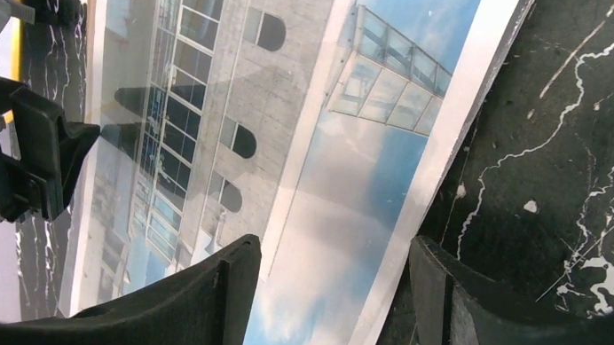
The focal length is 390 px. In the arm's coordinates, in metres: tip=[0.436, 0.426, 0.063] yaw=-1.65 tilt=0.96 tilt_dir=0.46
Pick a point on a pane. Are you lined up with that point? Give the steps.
Pane: pixel (389, 87)
Going straight down, the gripper lands at: (375, 231)
Gap right in the picture: about 0.008 m
Gap up in the picture: about 0.063 m
Picture right, in the arm's axes = (cos(yaw), sin(yaw)) = (cos(-1.65), sin(-1.65)) = (-0.079, -0.997)
Picture up, in the arm's axes = (-sin(yaw), cos(yaw)) = (0.997, -0.079)
Move = gap right * picture right + gap up * picture up = 0.008 * (-0.079, -0.997) + 0.063 * (0.997, -0.079) = (0.062, -0.013) m
Goal = tip + move = (0.436, 0.426) + (0.062, -0.013) = (0.498, 0.413) m
Length of the move = sqrt(0.062^2 + (-0.013)^2) = 0.063 m
Lined up (within 0.02 m)? 0.063 >= 0.02, so no
